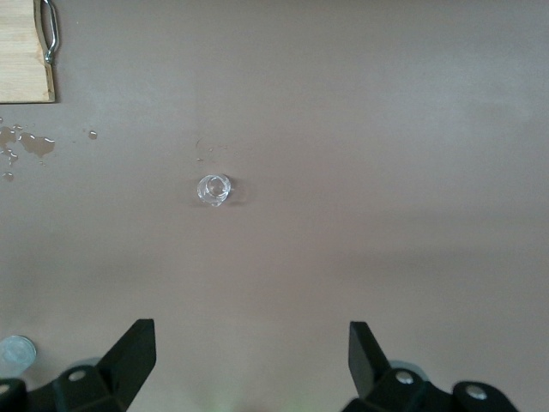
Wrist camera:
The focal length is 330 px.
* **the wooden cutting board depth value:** 0.528 meters.
